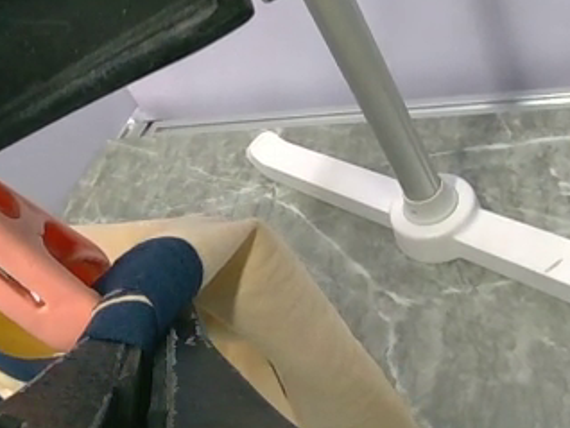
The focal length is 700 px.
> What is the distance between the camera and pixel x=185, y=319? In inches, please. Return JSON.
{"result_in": 4.7}
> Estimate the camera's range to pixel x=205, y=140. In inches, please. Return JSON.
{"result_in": 27.0}
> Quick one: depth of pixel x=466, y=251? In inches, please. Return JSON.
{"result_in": 18.3}
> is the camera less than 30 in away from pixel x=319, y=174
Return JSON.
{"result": true}
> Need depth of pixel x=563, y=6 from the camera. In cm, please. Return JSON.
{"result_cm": 55.1}
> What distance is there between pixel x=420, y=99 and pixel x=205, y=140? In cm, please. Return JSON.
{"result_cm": 20.5}
